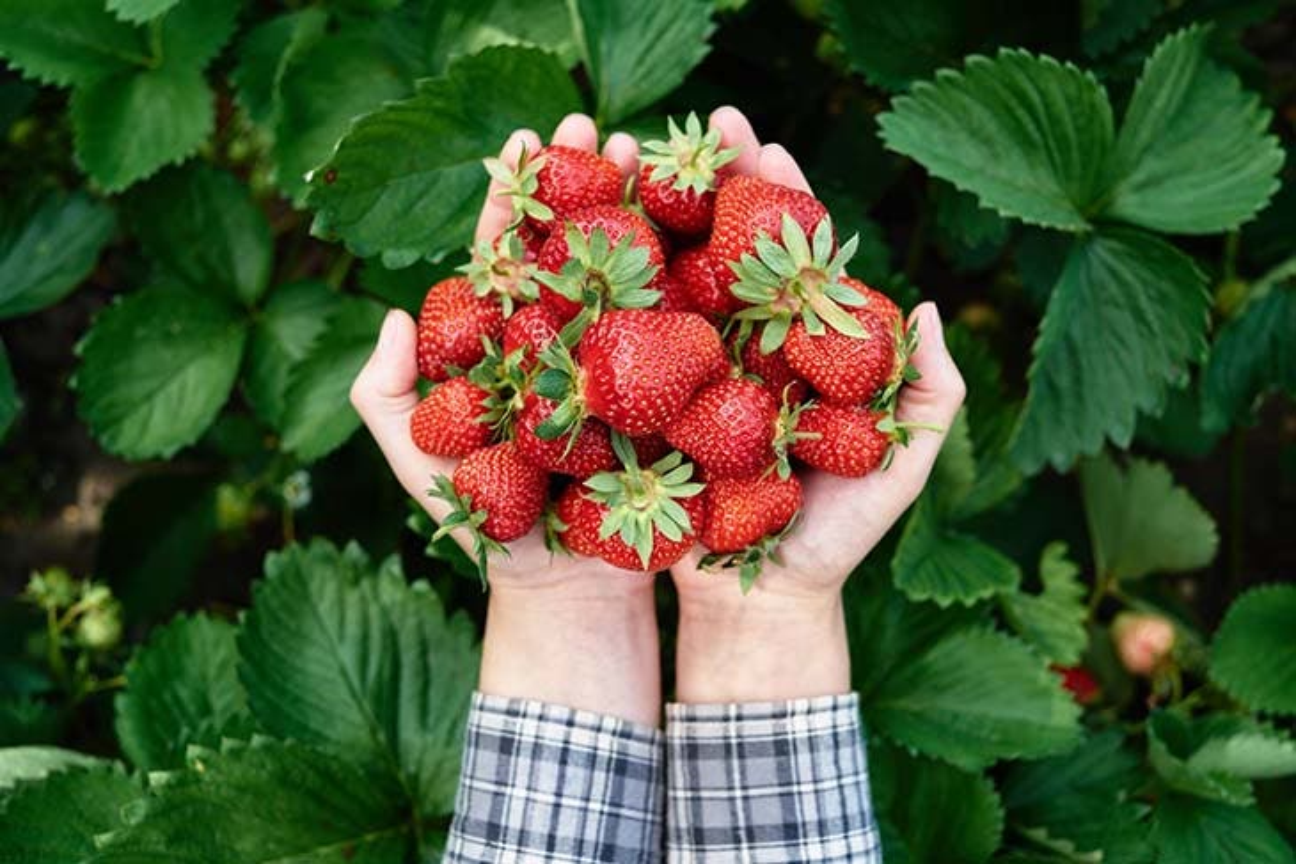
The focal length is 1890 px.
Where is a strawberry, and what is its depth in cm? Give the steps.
Location: (634, 511)
Endpoints: (561, 522), (703, 502)
Span in the image = sqrt((703 - 561)**2 + (522 - 502)**2) = 143 px
Actual span ~ 4.7 cm
Distance = focal length * actual span / span in the image = 1890 * 4.7 / 143 = 62.1 cm
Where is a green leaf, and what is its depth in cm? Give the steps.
Location: (359, 666)
Endpoints: (267, 573), (458, 761)
Span in the image = sqrt((458 - 267)**2 + (761 - 573)**2) = 268 px
Actual span ~ 11.1 cm
Distance = focal length * actual span / span in the image = 1890 * 11.1 / 268 = 78.3 cm
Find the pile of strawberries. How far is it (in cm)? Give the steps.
Location: (655, 361)
Endpoints: (418, 407), (900, 325)
Span in the image = sqrt((900 - 418)**2 + (407 - 325)**2) = 489 px
Actual span ~ 16.3 cm
Distance = focal length * actual span / span in the image = 1890 * 16.3 / 489 = 63.0 cm
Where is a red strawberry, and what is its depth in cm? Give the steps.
Location: (600, 261)
Endpoints: (540, 290), (657, 238)
Span in the image = sqrt((657 - 540)**2 + (290 - 238)**2) = 128 px
Actual span ~ 4.2 cm
Distance = focal length * actual span / span in the image = 1890 * 4.2 / 128 = 62.0 cm
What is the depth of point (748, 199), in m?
0.629
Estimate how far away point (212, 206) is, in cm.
84.4
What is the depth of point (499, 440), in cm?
65.7
